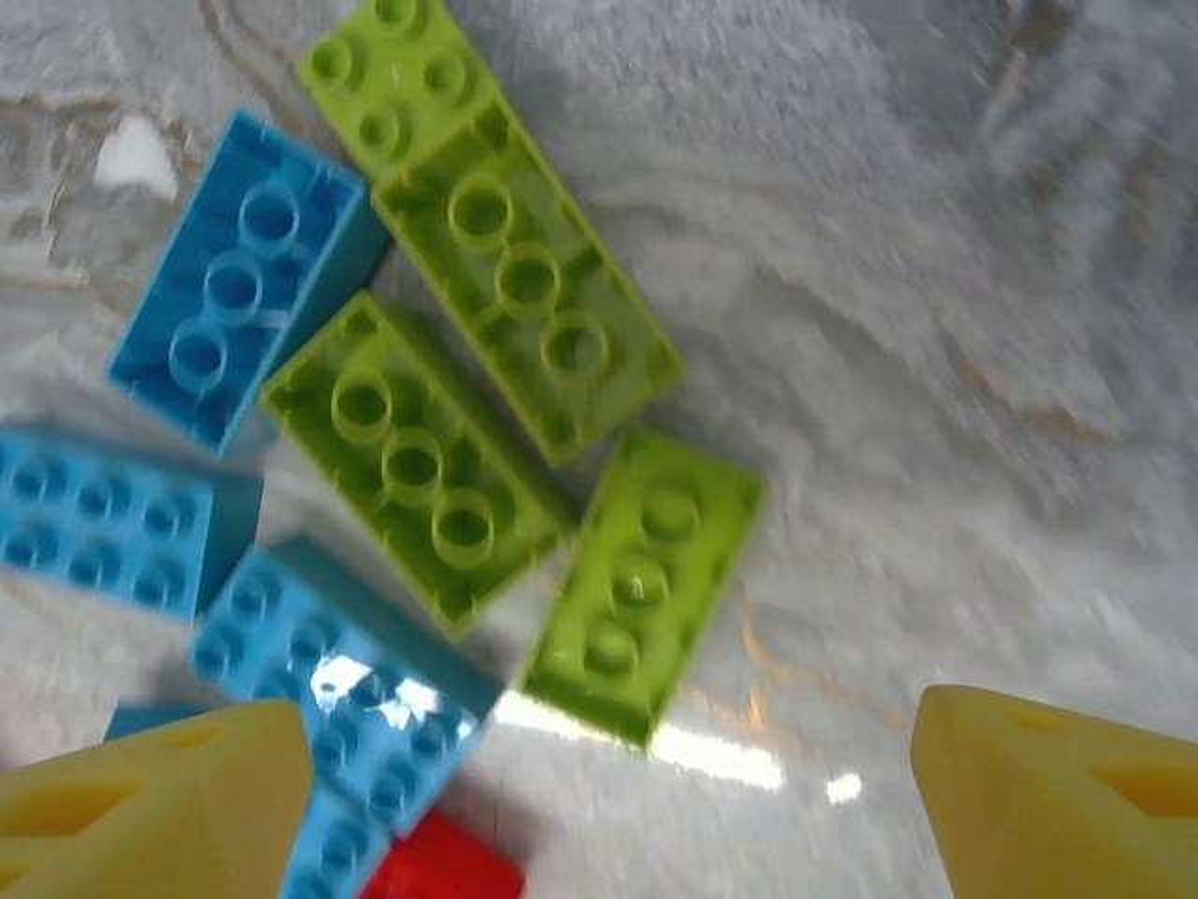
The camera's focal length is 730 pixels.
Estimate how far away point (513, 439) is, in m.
0.160
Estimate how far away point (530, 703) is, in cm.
17.1
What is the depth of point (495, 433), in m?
0.149
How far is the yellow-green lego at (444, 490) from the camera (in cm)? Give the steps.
True size ≈ 6.2 cm
Edges: (319, 333), (513, 575)
Size in the image = sqrt((513 - 319)^2 + (575 - 333)^2) = 310 px
Distance from the camera = focal length * true size / size in the image = 730 * 6.2 / 310 = 14.6 cm
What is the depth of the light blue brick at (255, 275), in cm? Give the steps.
True size ≈ 6.3 cm
Edges: (171, 423), (322, 158)
Size in the image = sqrt((322 - 171)^2 + (423 - 158)^2) = 305 px
Distance from the camera = focal length * true size / size in the image = 730 * 6.3 / 305 = 15.1 cm
